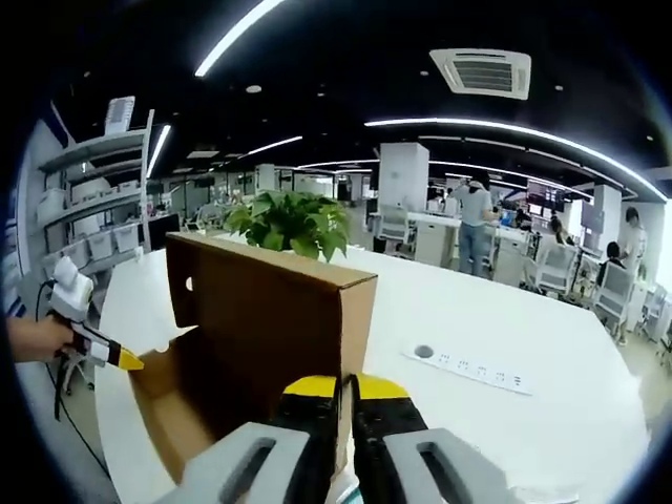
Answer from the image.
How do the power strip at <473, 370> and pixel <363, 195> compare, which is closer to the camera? the power strip at <473, 370>
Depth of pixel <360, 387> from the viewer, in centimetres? 9 centimetres
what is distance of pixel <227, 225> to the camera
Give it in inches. 23 inches
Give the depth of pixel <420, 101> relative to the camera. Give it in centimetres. 262 centimetres
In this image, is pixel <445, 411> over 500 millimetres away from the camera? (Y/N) N
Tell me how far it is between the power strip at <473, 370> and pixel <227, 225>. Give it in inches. 28 inches
